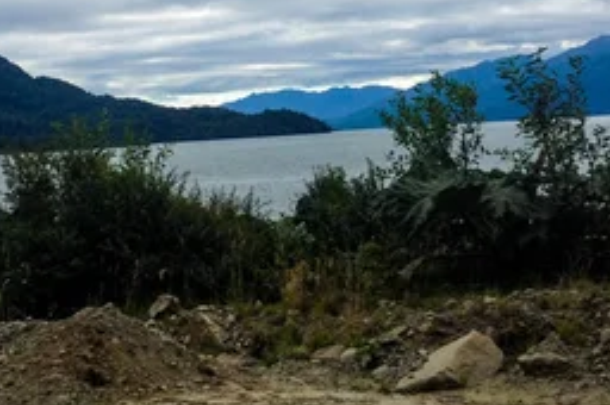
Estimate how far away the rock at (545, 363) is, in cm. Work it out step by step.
Endpoints: (516, 363), (574, 364)
True size ~ 37.8 cm
Apparent size = sqrt((574 - 516)**2 + (364 - 363)**2) = 58 px
Focal length ~ 1040 px
Depth = focal length * true size / apparent size = 1040 * 37.8 / 58 = 677.8 cm
